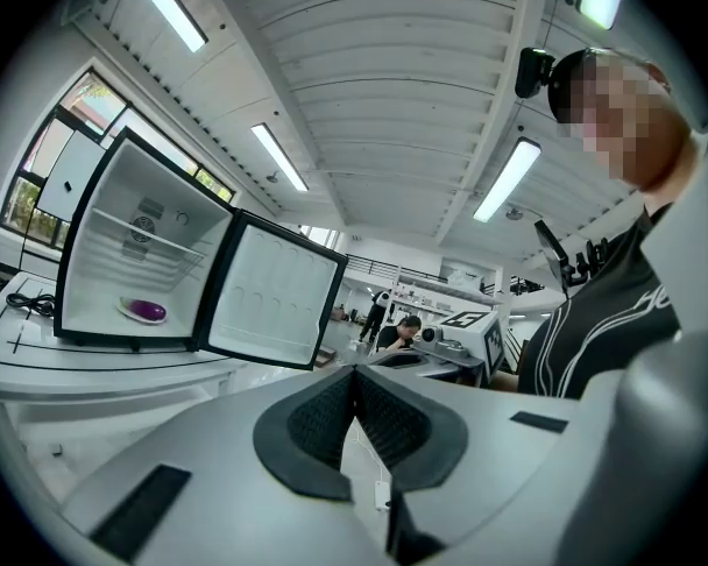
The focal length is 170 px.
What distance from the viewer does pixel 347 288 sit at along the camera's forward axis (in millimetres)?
3795

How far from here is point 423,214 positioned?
9.068 ft

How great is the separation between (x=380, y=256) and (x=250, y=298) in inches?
134.79

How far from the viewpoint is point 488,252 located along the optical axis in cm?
293.1

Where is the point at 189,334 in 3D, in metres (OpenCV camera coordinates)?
(-0.519, 0.166, 0.420)

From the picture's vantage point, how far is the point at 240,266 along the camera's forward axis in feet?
1.581

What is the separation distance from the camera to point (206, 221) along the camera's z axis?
1.607ft

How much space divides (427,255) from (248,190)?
4052 millimetres

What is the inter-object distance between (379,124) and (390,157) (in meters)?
0.472

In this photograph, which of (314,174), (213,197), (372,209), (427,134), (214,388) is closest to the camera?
(213,197)

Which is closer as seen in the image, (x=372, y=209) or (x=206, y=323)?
(x=206, y=323)

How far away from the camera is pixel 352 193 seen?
282.8 cm

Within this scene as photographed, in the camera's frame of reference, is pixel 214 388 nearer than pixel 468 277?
Yes

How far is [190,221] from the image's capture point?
1.633 feet

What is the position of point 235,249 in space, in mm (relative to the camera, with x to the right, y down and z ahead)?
(-359, -101, 469)

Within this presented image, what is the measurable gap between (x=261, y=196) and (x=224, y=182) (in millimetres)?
879

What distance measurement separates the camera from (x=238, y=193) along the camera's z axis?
3.041 metres
